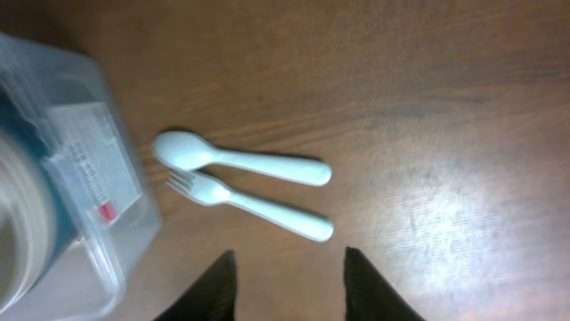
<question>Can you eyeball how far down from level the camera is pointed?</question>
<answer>~74 deg</answer>
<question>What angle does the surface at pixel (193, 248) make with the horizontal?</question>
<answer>~0 deg</answer>
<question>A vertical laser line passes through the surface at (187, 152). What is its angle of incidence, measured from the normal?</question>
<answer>~5 deg</answer>
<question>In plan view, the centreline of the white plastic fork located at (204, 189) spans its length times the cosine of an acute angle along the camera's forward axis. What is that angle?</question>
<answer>~69 deg</answer>
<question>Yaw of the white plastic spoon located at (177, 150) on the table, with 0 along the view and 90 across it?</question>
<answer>~77 deg</answer>
